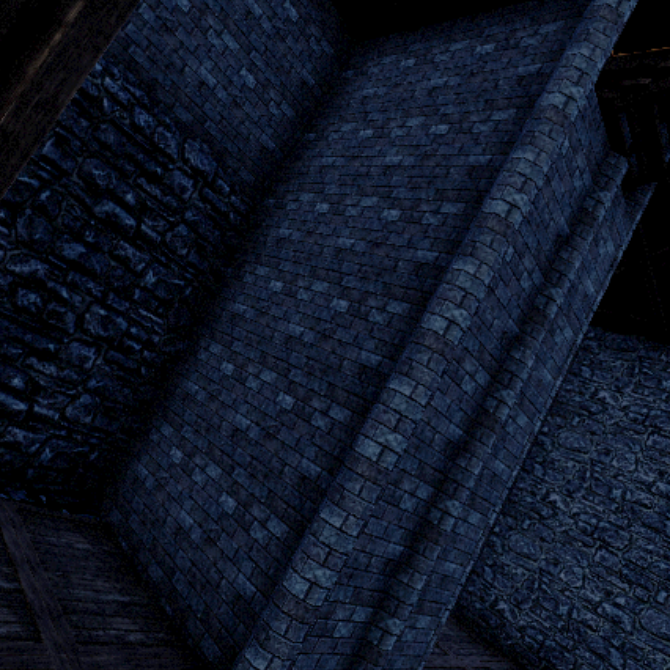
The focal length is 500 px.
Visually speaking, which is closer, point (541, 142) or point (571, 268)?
point (541, 142)

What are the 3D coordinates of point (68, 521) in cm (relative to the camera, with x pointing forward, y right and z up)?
(708, -382, -267)

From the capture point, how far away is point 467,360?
5707mm

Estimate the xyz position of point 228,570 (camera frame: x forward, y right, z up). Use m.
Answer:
(5.93, -1.27, -2.81)

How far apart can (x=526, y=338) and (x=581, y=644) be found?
1085 centimetres

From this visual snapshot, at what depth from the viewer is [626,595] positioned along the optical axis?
12.8 metres

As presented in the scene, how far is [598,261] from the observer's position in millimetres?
7499

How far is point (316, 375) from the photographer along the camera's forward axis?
6571 millimetres

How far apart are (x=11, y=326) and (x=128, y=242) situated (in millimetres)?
2016

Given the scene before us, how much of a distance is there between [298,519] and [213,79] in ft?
23.1

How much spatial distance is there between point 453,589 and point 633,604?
8.70m

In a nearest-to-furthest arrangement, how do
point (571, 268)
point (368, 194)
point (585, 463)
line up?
point (571, 268) < point (368, 194) < point (585, 463)

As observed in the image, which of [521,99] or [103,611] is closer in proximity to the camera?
[103,611]

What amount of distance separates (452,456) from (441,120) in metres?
4.85

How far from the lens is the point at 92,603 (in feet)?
18.1

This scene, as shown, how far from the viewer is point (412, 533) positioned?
5838 millimetres

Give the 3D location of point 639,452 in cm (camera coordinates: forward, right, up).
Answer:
(1406, 841, -325)

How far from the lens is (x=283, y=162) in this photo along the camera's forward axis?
31.6 ft

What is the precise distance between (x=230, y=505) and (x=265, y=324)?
2694mm

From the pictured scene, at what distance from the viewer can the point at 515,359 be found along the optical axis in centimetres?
631

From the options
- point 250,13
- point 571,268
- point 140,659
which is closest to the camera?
point 140,659

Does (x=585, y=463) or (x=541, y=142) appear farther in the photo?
(x=585, y=463)

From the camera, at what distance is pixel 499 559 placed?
14.8m
